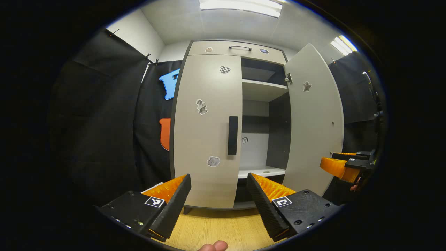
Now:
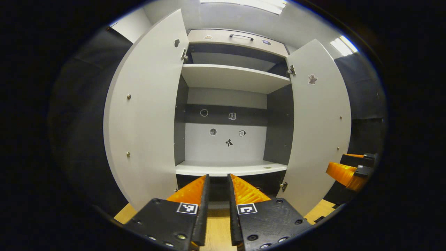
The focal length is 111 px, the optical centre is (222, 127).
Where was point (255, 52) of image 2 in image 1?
[254, 62]
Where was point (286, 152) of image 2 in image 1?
[285, 157]
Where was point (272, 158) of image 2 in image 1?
[273, 163]
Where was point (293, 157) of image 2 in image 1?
[291, 161]
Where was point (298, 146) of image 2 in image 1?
[295, 151]
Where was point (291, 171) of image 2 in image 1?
[289, 174]
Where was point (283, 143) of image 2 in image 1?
[283, 149]
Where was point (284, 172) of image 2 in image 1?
[283, 176]
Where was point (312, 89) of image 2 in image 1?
[307, 95]
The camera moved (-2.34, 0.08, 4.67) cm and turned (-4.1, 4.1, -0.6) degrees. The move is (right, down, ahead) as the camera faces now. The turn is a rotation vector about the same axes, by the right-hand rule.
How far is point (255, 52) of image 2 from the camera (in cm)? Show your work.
In image 1: (254, 62)
Lens distortion: too large to triangulate
Estimated depth ≈ 38.8 cm
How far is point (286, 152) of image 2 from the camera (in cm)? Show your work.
In image 1: (285, 157)
Lens distortion: too large to triangulate
Estimated depth ≈ 44.0 cm
